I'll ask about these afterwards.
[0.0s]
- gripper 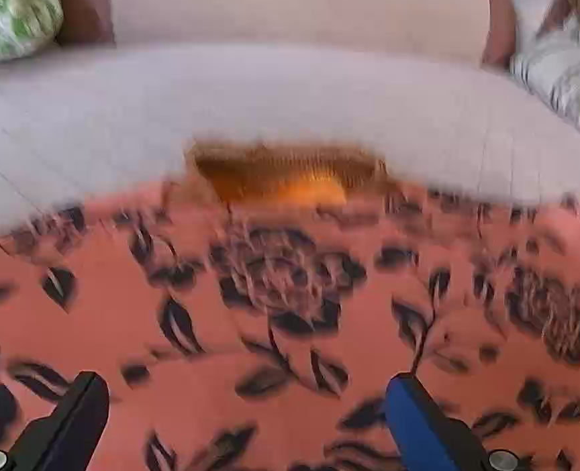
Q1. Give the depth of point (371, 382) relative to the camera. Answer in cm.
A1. 18.3 centimeters

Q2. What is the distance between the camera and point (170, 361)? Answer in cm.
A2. 17.4 centimeters

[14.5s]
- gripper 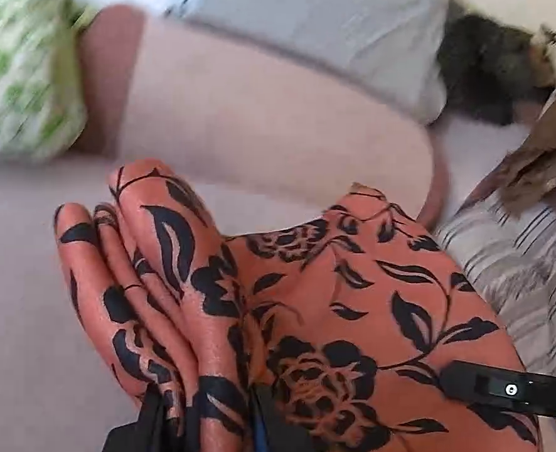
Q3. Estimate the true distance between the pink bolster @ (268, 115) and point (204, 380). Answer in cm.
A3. 52.2 centimeters

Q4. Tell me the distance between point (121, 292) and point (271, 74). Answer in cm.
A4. 54.9 centimeters

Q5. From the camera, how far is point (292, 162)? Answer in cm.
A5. 59.2 centimeters

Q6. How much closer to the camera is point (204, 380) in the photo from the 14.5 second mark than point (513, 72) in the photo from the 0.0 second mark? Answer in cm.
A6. 49.7 centimeters

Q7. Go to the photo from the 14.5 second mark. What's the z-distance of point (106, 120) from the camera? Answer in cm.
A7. 47.4 centimeters

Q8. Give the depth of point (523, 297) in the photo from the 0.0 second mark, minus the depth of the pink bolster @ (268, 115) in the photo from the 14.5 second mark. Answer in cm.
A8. -33.5 centimeters

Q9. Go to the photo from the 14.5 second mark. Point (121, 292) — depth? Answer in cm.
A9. 10.2 centimeters

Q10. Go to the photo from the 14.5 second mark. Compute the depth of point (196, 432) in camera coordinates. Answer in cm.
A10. 8.1 centimeters

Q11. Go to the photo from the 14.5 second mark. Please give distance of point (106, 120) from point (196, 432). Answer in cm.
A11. 48.7 centimeters

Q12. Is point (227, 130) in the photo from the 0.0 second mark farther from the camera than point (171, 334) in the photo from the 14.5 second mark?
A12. Yes

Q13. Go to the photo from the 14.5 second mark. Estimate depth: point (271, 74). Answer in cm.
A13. 58.3 centimeters

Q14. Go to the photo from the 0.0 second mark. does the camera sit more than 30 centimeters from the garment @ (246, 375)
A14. No

